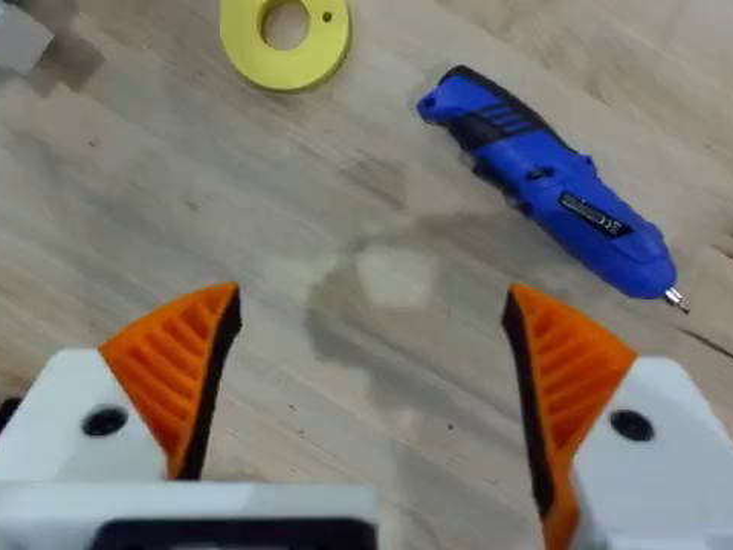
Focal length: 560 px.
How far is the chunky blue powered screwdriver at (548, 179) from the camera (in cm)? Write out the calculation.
True size ≈ 19.8 cm
Edges: (436, 84), (675, 286)
Size in the image = √((675 − 436)² + (286 − 84)²) = 313 px
Distance = focal length × true size / size in the image = 560 × 19.8 / 313 = 35.4 cm
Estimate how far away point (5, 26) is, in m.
0.33
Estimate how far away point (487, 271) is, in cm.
40.4
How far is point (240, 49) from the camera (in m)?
0.38
